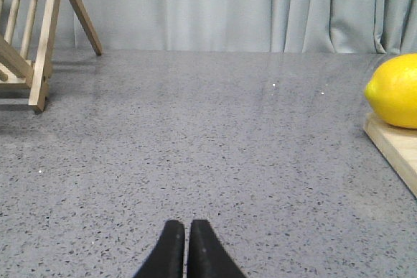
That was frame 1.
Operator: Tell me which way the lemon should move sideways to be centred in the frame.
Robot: left
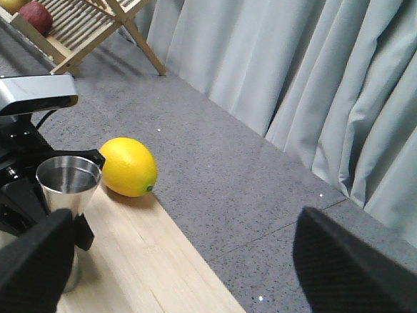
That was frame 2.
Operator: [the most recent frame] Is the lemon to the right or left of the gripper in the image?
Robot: left
